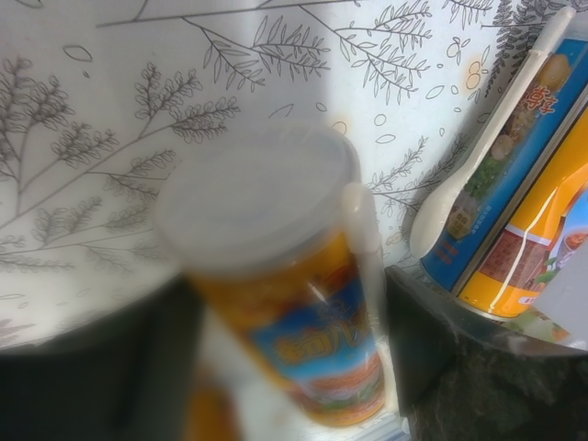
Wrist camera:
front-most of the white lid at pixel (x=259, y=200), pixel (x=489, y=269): The white lid at pixel (x=259, y=200).
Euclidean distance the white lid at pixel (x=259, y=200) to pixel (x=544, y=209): 14 cm.
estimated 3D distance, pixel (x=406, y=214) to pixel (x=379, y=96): 8 cm.
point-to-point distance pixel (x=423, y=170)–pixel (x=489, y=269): 6 cm.
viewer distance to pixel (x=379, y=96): 16 cm.
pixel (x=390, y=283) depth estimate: 13 cm.
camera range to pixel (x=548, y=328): 22 cm.
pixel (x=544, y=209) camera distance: 17 cm.
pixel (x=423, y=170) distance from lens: 20 cm.
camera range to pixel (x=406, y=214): 21 cm.
